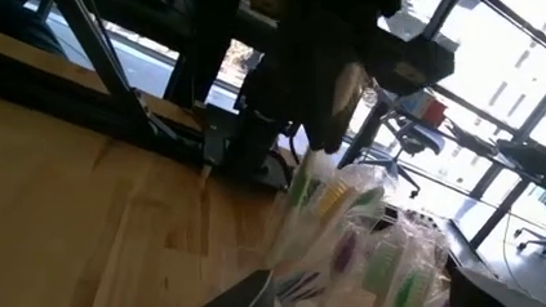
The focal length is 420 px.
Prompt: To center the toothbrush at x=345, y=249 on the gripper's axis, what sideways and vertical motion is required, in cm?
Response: Move 0.2 cm to the left and 4.7 cm down.

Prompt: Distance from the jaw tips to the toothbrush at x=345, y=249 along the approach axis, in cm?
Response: Something like 11.6 cm.

